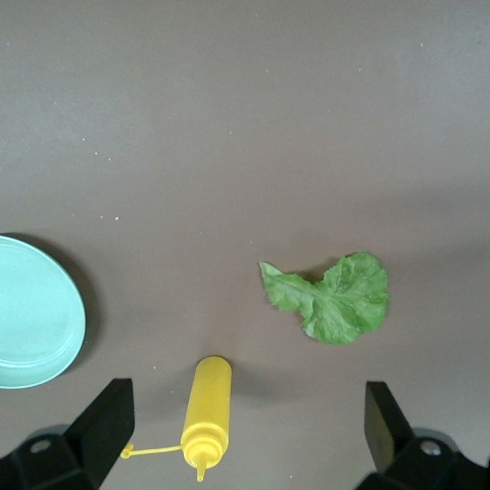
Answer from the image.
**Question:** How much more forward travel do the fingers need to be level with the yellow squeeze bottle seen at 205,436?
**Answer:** Measured along the approach axis, the fingertips are short of the yellow squeeze bottle seen at 205,436 by 8.1 inches.

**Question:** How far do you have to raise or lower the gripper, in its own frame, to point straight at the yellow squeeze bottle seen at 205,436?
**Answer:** The up/down move of the end effector in its own frame that lines it up with the yellow squeeze bottle seen at 205,436 is 5.9 inches down.

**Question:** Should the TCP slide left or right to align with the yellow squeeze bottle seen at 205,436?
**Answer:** Horizontally, the yellow squeeze bottle seen at 205,436 is offset from the gripper to the left.

